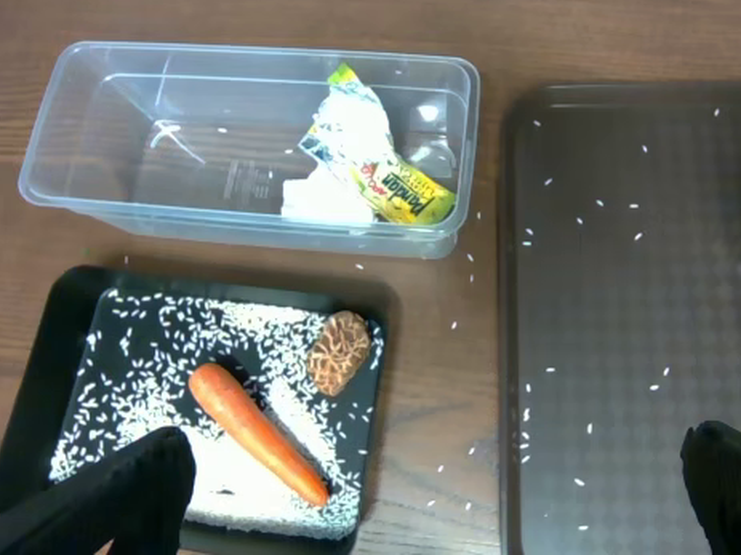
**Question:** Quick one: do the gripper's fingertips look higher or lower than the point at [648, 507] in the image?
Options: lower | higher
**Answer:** higher

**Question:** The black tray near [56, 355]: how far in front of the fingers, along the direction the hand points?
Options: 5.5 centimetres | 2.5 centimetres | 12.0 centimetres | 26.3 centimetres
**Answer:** 26.3 centimetres

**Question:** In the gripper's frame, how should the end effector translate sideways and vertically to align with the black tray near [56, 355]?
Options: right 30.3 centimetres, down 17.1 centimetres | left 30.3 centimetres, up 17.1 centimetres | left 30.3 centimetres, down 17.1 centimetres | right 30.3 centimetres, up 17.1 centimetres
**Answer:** left 30.3 centimetres, down 17.1 centimetres

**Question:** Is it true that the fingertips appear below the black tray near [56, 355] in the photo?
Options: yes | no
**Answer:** yes

